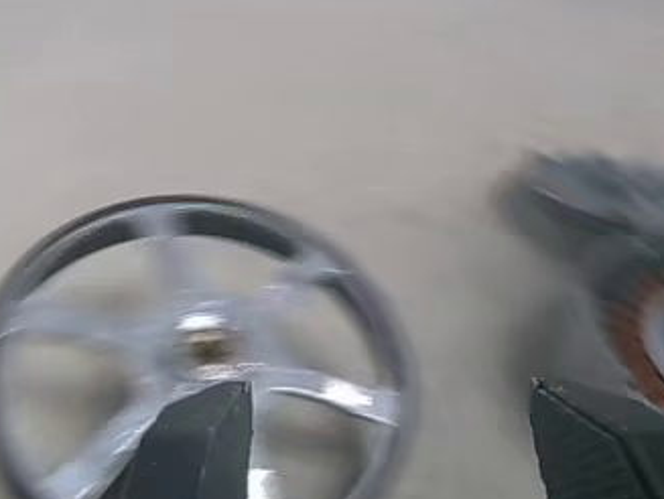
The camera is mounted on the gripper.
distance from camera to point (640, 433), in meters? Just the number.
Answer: 0.078
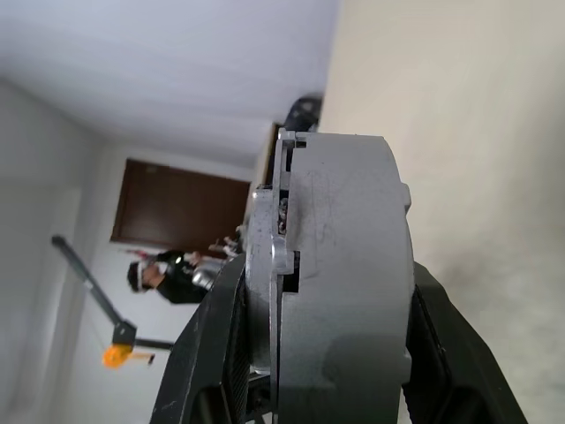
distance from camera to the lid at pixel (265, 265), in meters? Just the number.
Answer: 0.077
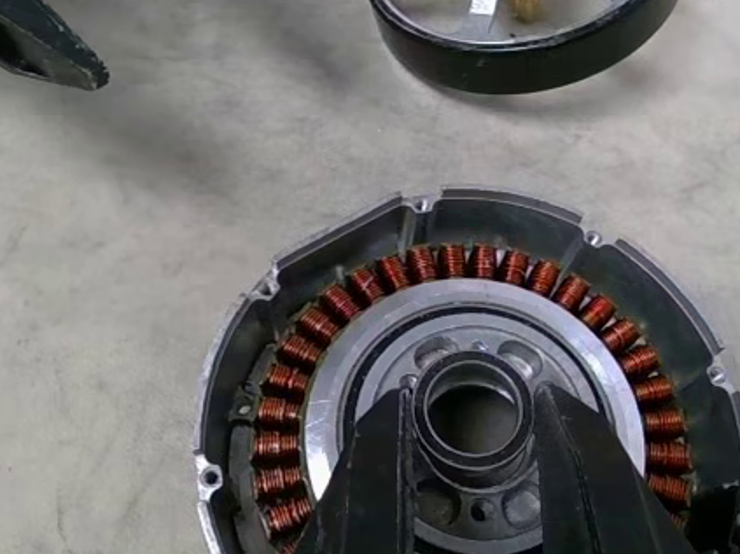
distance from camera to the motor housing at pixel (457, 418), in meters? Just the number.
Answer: 0.102
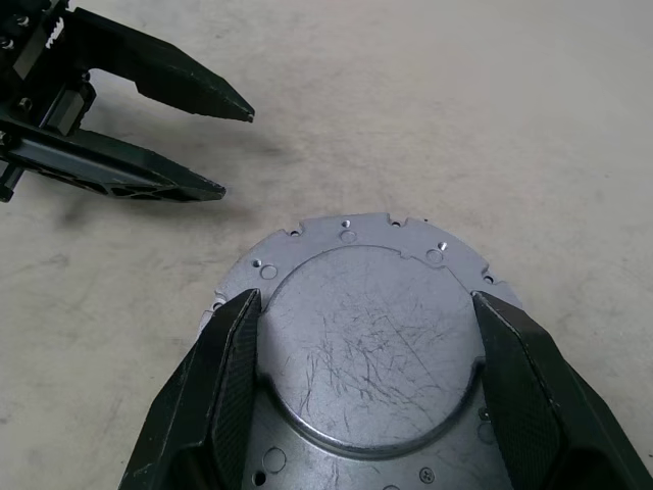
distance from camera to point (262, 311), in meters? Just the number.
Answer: 0.106
